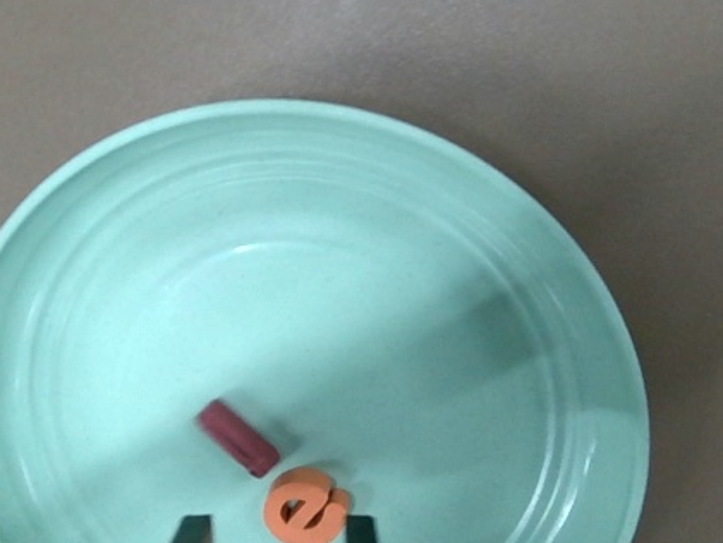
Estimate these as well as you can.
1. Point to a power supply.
The camera can't see the power supply from here.
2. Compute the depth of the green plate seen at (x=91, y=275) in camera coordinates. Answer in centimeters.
approx. 19.1 cm
